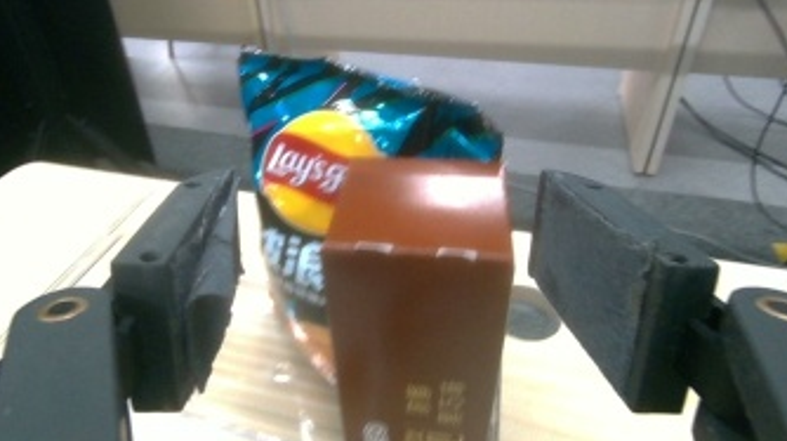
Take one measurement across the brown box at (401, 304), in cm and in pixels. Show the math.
True size ≈ 5.1 cm
Edges: (328, 304), (507, 304)
Apparent size = 507 - 328 = 179 px
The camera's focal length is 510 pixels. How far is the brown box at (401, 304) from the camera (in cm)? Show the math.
Depth = focal length * true size / apparent size = 510 * 5.1 / 179 = 14.5 cm
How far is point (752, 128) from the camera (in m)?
1.621
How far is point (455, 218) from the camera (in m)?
0.144
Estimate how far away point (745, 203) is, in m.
1.360
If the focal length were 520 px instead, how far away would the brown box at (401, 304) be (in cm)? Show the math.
Depth = focal length * true size / apparent size = 520 * 5.1 / 179 = 14.8 cm
